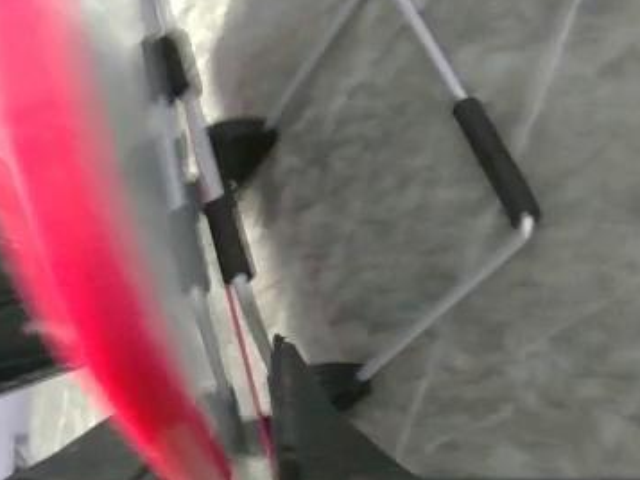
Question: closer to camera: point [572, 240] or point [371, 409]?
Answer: point [572, 240]

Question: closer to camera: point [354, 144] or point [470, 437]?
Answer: point [470, 437]

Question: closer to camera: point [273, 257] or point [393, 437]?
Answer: point [393, 437]

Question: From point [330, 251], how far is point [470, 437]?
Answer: 0.112 m

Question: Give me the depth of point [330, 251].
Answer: 0.330 m

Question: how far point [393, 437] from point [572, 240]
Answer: 0.110 m

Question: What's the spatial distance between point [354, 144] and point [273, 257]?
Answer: 0.081 m

